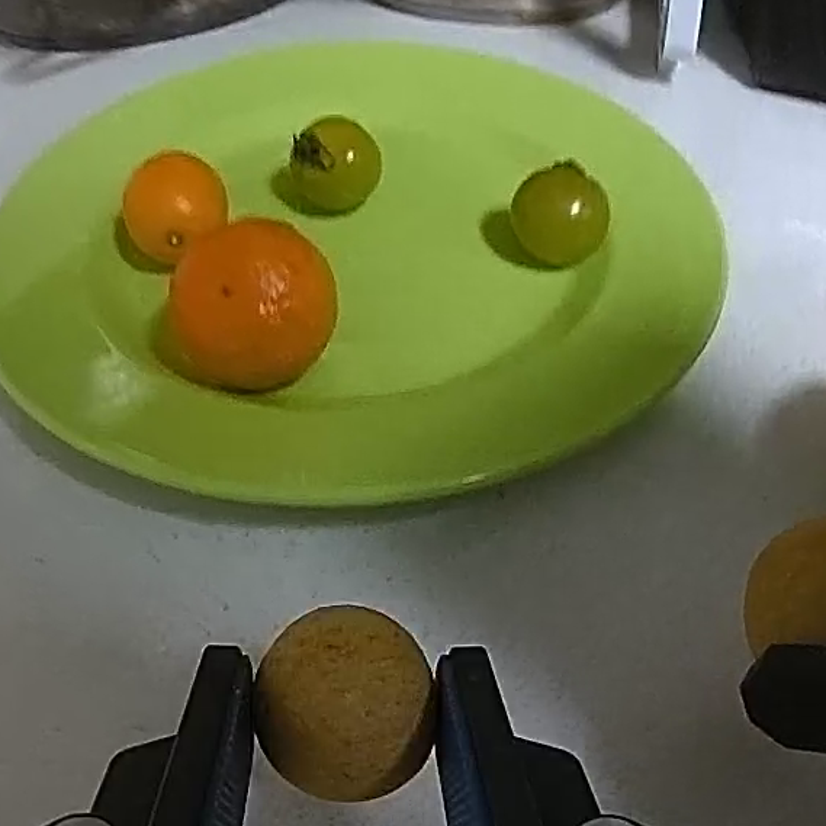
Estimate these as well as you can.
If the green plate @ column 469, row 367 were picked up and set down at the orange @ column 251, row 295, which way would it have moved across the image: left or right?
left
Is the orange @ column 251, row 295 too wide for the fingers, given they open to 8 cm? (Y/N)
N
